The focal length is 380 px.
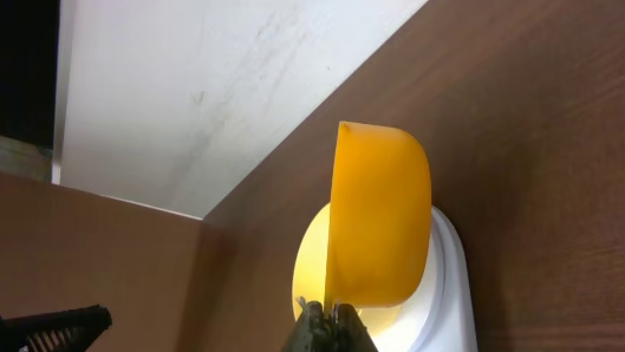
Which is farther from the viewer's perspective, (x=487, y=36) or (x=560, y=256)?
(x=487, y=36)

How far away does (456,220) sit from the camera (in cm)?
32.0

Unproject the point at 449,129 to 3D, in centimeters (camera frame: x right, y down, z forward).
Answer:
(13.2, -4.5, 36.2)

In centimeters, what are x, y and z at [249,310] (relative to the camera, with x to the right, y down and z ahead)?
(-10.1, 21.9, 62.9)

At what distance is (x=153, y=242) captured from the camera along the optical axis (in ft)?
3.383

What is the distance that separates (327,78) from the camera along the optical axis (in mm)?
596

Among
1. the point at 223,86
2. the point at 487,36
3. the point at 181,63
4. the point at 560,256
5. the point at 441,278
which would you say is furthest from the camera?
the point at 223,86

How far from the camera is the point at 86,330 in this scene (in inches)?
12.91

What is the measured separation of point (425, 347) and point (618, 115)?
0.204 meters

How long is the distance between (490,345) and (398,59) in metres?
0.347

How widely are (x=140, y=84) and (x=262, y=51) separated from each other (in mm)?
228

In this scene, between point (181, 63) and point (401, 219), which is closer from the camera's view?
point (401, 219)

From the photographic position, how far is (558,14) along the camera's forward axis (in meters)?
0.295

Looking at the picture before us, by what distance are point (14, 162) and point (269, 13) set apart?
33.16 inches

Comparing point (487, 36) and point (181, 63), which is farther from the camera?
point (181, 63)

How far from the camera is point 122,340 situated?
903mm

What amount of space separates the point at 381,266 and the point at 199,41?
537 mm

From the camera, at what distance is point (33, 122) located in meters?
0.969

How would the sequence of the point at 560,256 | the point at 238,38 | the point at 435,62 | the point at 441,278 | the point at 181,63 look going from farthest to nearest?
the point at 181,63, the point at 238,38, the point at 435,62, the point at 441,278, the point at 560,256

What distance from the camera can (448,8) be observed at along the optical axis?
42.3 centimetres

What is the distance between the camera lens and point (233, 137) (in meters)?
0.753

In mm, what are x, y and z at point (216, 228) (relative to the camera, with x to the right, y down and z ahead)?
(-233, 129, 953)

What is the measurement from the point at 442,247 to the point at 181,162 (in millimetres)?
684
